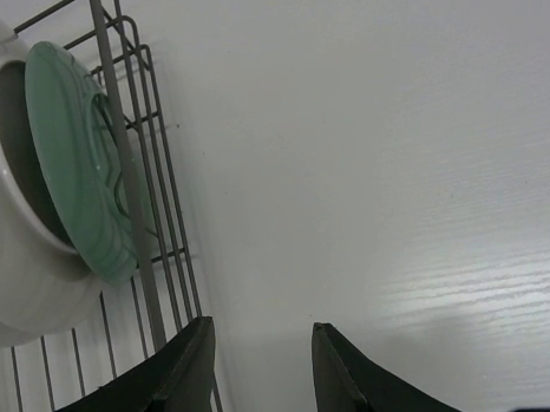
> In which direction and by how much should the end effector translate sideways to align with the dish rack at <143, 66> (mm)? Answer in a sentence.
Laterally, the dish rack at <143, 66> lies away from the gripper tips by 94 millimetres to the left.
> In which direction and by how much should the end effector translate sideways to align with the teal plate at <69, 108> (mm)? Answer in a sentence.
Laterally, the teal plate at <69, 108> lies away from the gripper tips by 103 millimetres to the left.
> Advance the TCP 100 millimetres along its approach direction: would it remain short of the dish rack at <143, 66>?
yes
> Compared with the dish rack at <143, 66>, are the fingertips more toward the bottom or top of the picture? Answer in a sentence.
The fingertips are nearer the bottom of the picture than the dish rack at <143, 66>.
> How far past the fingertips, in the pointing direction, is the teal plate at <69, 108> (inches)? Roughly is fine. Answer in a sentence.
The approach-axis offset between the TCP and the teal plate at <69, 108> is 6 inches.
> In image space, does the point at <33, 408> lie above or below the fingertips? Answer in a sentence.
The point at <33, 408> appears below the fingertips in the picture.
